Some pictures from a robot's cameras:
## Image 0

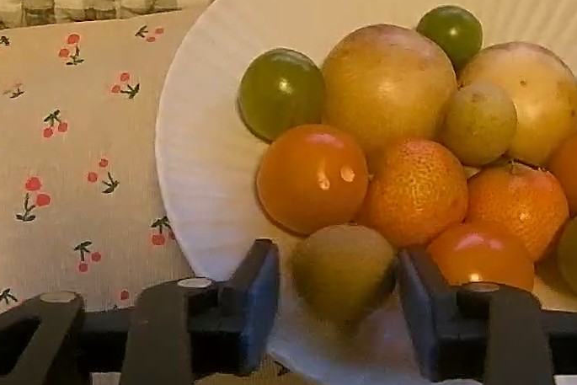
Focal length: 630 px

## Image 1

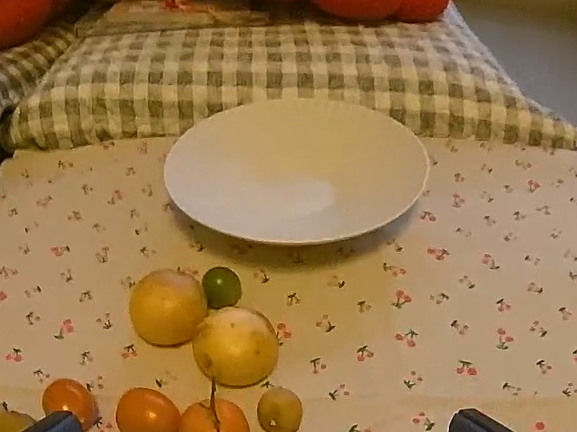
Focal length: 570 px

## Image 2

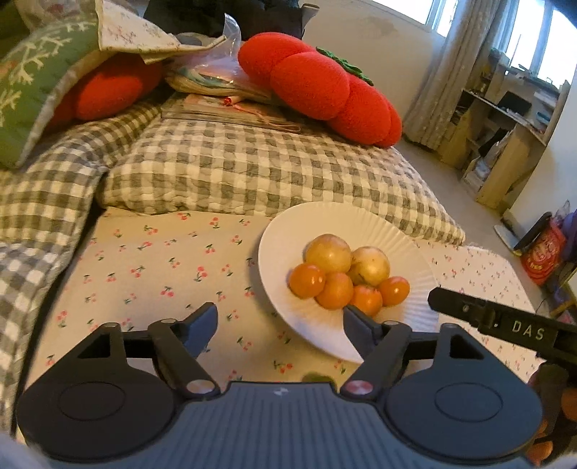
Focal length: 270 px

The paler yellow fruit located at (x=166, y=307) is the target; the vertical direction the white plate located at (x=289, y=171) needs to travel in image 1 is down.
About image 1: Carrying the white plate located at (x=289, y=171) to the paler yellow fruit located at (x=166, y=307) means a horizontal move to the left in the frame.
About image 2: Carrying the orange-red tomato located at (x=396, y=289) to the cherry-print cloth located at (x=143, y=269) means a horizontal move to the left in the frame.
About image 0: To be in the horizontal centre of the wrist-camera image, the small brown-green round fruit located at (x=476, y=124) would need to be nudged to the left.
